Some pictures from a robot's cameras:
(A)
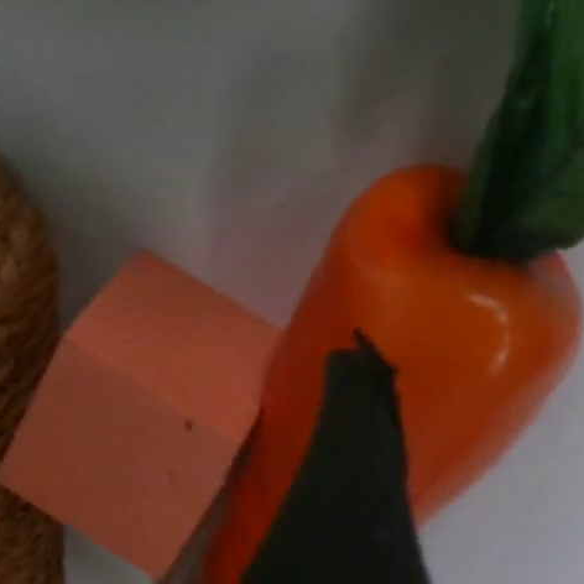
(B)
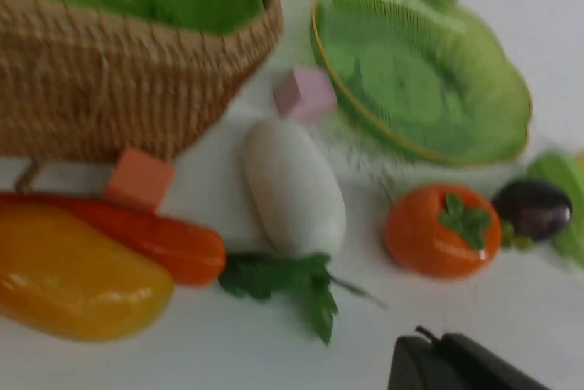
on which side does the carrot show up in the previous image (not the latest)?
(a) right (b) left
a
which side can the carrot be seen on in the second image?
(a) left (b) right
a
